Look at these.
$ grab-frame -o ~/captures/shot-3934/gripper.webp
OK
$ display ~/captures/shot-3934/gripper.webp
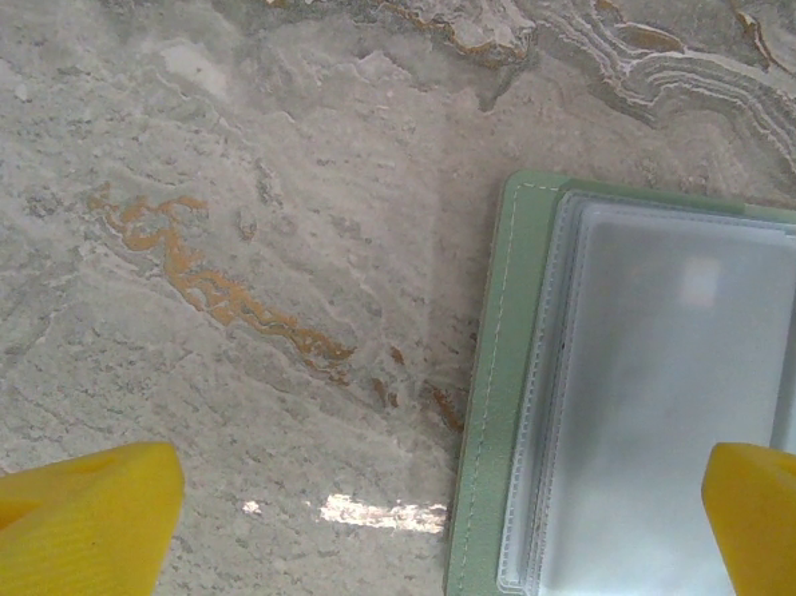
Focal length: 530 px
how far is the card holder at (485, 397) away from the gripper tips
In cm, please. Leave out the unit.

3.2

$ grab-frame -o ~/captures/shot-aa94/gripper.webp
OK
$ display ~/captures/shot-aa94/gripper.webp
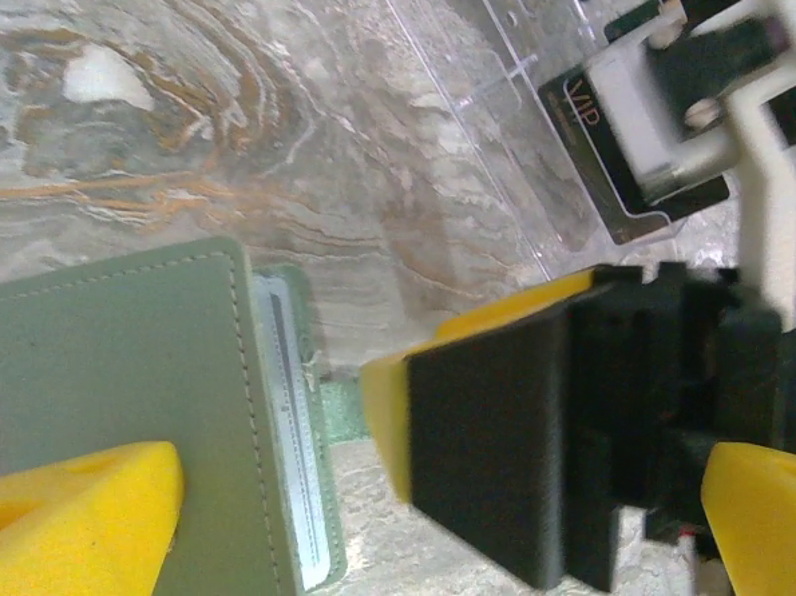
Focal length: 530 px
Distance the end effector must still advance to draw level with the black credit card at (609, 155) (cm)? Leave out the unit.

18.5

